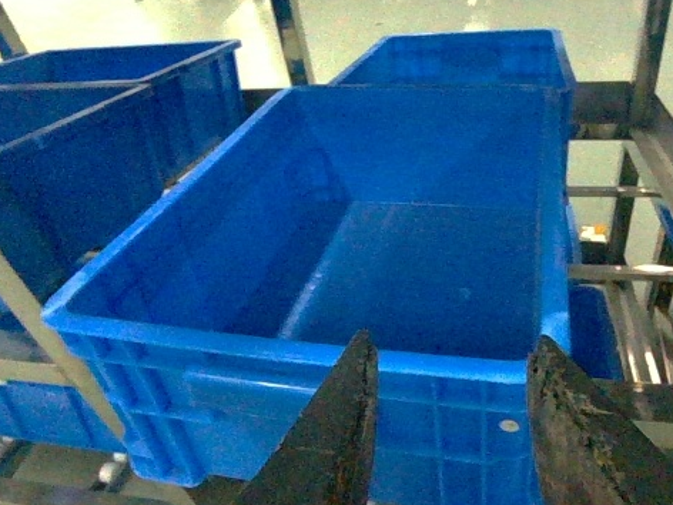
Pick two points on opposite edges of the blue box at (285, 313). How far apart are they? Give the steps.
Real size ~ 31.4 cm
Edges: (46, 315), (566, 311)
Apparent size = sqrt((566 - 46)**2 + (315 - 311)**2) = 520 px
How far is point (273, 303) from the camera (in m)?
0.606
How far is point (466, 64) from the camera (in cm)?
107.7
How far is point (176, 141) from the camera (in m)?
0.961
